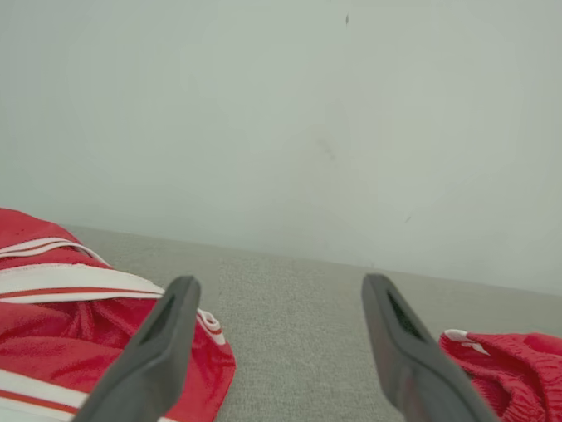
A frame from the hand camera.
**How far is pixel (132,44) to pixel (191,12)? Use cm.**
8.3 cm

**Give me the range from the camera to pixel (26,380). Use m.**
0.195 m

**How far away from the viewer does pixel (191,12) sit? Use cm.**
51.3 cm

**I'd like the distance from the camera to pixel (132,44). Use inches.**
20.3 in

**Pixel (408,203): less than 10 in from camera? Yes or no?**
No

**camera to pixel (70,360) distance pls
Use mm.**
207 mm

